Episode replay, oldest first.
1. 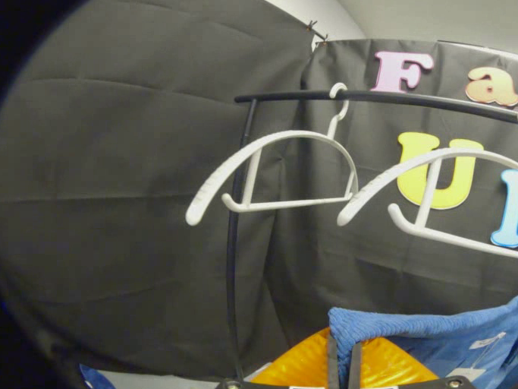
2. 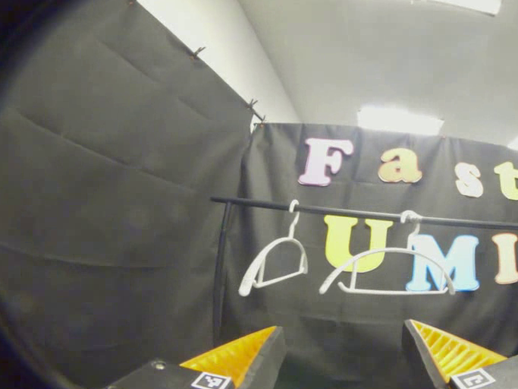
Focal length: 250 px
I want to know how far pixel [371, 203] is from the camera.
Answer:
115.2cm
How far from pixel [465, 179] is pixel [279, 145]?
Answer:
113.6cm
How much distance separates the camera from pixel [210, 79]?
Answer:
123.0cm
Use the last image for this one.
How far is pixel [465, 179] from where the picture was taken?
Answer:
96.2cm
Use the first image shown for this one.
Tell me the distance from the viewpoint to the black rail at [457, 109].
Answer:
19.8cm
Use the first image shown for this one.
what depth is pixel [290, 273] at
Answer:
103.3cm
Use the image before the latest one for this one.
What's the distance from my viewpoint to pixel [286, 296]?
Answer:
104.7cm
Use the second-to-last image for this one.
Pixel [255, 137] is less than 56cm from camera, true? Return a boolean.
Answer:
false
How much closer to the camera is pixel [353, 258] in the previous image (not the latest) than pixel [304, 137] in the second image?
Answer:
58.6cm
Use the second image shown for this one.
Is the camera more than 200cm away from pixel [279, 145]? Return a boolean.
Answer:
false
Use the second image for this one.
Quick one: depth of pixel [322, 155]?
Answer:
135.6cm
